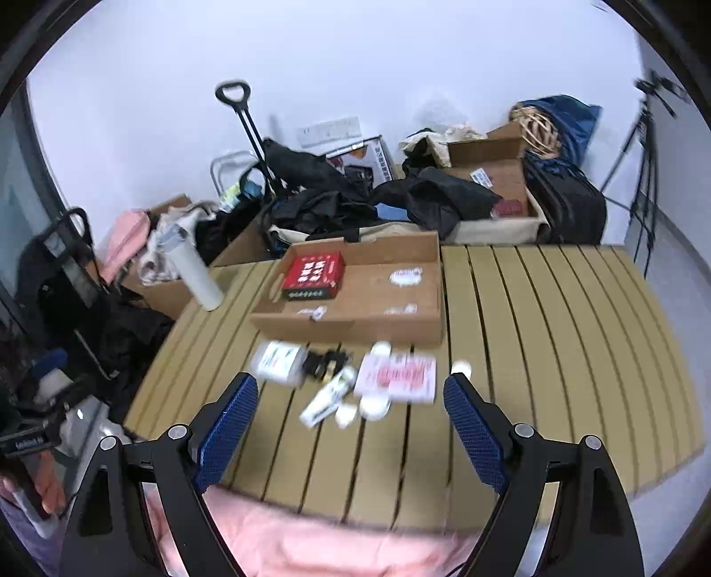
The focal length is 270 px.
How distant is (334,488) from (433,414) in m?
0.160

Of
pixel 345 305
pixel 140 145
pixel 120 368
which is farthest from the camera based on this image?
pixel 140 145

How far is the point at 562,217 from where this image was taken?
454 mm

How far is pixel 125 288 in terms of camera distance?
0.983m

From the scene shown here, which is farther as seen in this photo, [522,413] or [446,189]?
[446,189]

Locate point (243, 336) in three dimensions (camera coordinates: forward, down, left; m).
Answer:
(0.515, 0.070, 0.214)

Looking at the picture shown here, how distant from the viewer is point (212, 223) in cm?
81.1

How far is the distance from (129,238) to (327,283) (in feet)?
4.189

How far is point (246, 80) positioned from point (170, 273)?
822 millimetres

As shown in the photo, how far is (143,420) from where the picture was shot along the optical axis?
1.340 ft

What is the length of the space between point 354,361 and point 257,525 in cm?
28.5

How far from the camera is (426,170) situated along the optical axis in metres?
0.533

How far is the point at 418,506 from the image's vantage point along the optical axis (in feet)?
0.808

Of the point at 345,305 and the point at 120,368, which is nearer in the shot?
the point at 345,305

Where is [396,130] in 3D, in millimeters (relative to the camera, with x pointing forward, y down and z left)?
(861, -630, -168)

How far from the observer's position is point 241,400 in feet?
0.316

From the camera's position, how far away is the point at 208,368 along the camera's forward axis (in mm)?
476
